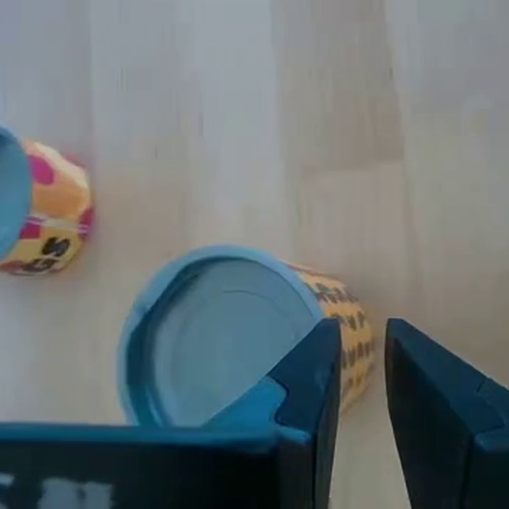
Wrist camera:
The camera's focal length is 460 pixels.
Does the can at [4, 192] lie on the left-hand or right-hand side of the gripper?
left
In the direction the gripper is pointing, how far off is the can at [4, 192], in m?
0.089 metres
